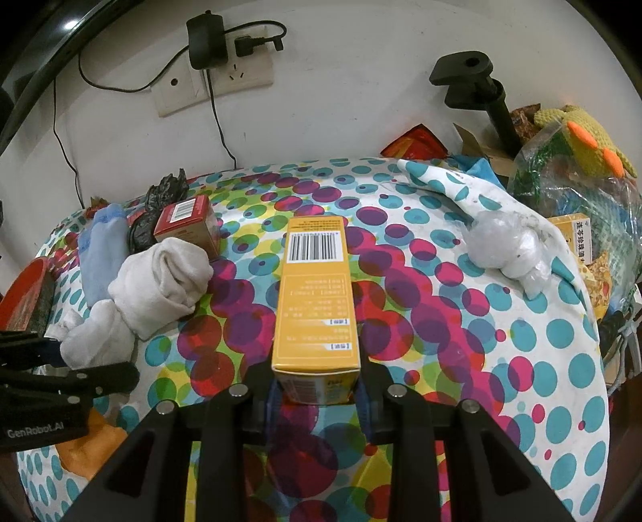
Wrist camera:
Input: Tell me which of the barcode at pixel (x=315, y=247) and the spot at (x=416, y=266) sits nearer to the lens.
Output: barcode at pixel (x=315, y=247)
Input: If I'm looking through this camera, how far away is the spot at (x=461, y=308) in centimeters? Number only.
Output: 13.7
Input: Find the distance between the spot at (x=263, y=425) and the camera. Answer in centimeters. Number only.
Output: 6.2
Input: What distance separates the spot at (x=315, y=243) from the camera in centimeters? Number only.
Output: 11.4
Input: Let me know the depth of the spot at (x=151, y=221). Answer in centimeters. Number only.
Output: 17.3
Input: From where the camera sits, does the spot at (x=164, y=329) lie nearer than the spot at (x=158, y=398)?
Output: no
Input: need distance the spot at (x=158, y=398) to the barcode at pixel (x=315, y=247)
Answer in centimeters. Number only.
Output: 13.5
